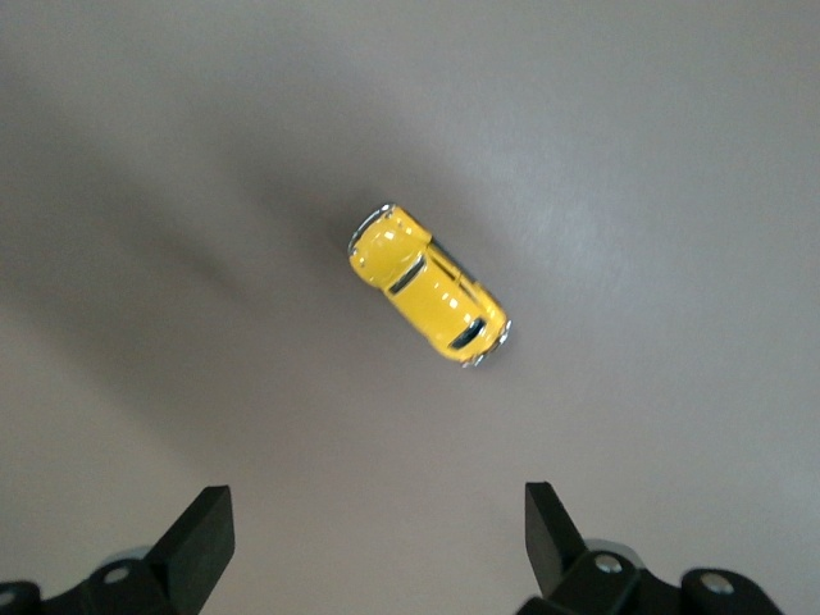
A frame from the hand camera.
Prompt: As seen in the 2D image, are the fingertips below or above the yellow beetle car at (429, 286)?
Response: below

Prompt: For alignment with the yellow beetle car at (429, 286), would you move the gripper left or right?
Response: right

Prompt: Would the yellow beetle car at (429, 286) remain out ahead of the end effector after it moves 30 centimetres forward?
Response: no

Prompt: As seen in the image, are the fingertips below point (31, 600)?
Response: no

